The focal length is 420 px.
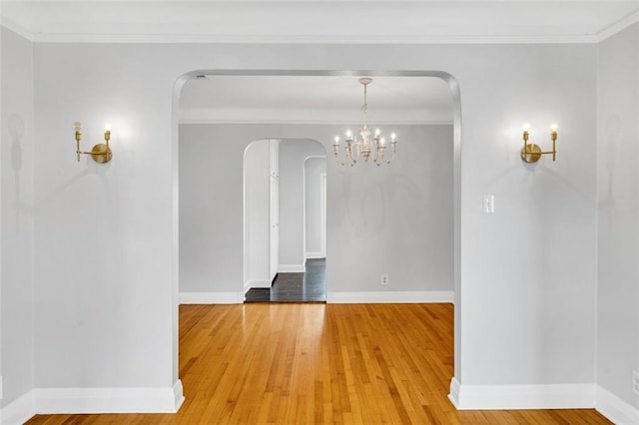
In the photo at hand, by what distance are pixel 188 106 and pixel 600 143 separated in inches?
182

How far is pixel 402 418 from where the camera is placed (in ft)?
8.83

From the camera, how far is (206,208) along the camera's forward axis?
577 centimetres

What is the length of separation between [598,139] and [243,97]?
368 cm

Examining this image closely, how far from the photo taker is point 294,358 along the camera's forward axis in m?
3.74

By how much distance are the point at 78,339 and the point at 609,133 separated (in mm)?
3820

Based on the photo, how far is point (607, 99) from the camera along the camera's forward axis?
278 cm

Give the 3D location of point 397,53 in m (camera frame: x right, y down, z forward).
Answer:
(0.54, -1.10, 2.86)

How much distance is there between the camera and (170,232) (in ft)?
9.30

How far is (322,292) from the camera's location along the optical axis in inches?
261

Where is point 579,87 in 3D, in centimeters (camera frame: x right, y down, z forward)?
(179, -86, 286)

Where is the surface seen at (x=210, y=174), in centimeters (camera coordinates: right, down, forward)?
(-152, -53, 577)

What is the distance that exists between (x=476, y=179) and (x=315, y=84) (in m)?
2.27

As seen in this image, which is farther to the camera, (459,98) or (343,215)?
(343,215)

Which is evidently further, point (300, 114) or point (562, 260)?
point (300, 114)

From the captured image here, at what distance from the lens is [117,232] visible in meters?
2.83

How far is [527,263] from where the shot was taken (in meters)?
2.88

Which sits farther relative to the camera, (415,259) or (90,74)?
(415,259)

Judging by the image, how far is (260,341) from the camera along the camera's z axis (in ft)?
13.8

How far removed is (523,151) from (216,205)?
4090 millimetres

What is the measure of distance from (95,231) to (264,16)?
1.85m
